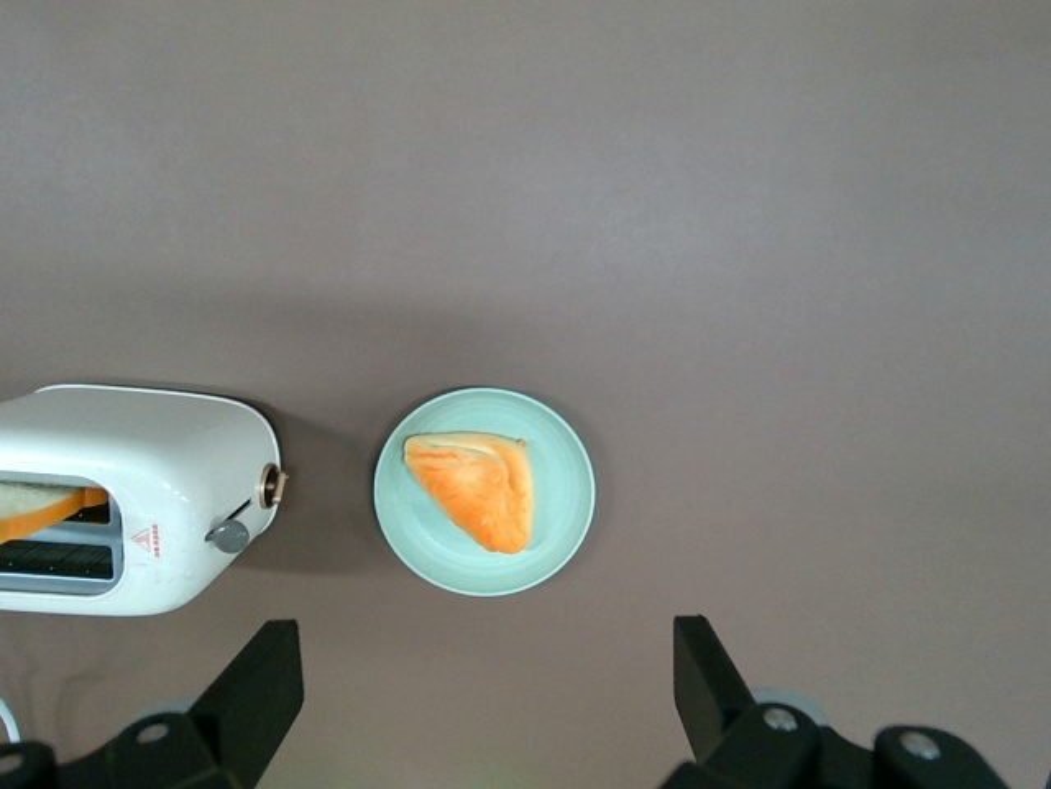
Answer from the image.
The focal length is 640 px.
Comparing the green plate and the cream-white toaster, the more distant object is the green plate.
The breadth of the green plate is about 20.2 centimetres.
